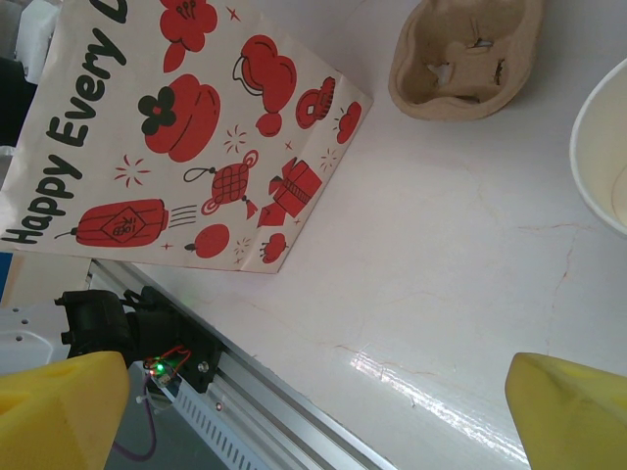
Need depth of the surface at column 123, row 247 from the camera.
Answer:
Maybe 29.2 cm.
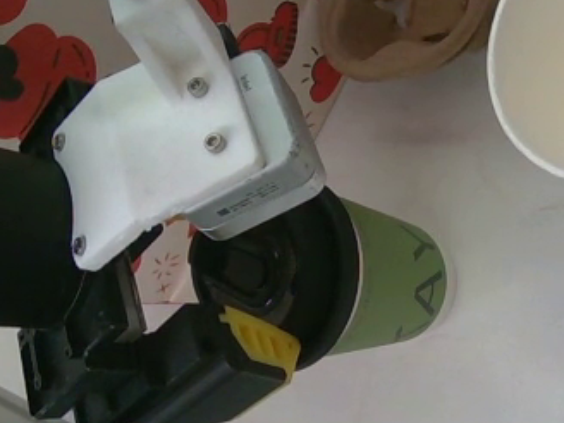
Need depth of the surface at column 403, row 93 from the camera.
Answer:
Maybe 40.0 cm.
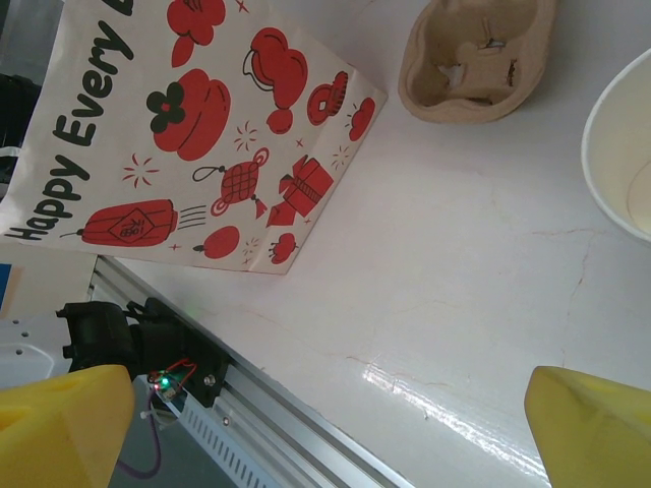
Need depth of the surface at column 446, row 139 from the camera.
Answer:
Maybe 33.9 cm.
